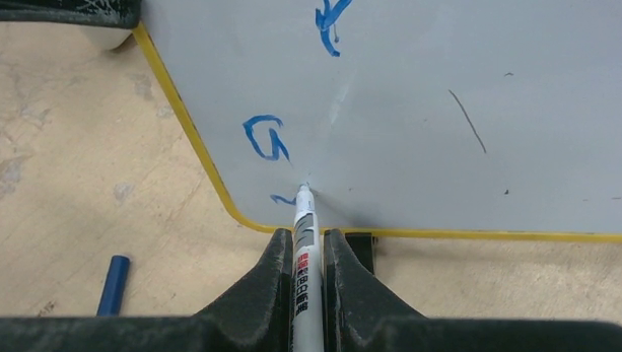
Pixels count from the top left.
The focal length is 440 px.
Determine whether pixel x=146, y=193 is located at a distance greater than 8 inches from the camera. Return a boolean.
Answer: true
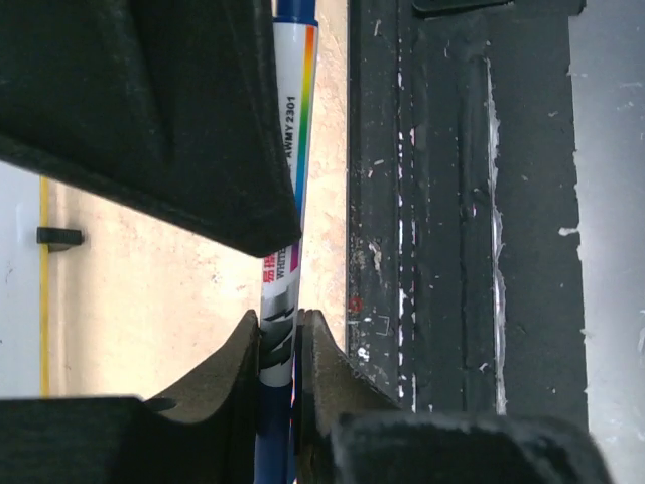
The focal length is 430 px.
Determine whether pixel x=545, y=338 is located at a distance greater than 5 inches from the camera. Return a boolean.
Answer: true
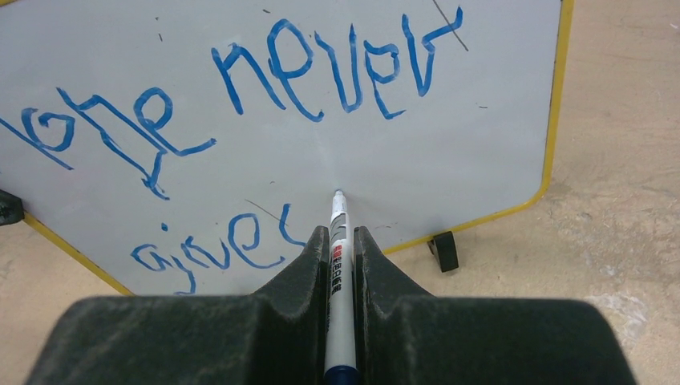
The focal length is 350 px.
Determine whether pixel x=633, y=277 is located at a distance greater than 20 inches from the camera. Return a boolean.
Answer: false
